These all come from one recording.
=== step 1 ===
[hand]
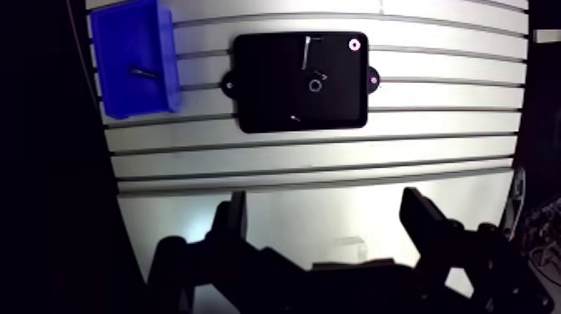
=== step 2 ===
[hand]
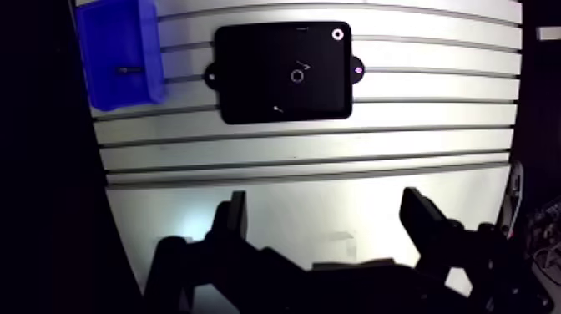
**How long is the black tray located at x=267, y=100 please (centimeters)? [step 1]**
about 24 cm

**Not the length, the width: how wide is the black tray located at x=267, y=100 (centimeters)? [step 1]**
about 15 cm

